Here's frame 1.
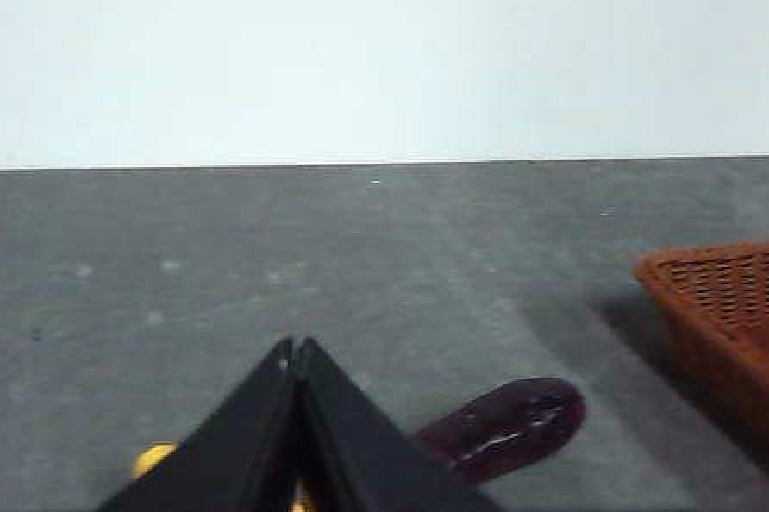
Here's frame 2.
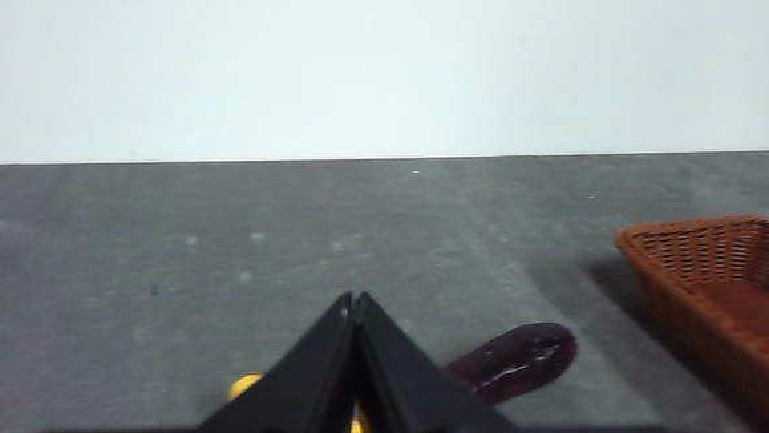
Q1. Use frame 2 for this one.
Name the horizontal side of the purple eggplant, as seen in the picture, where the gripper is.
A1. left

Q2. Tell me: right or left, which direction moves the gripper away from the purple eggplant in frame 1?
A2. left

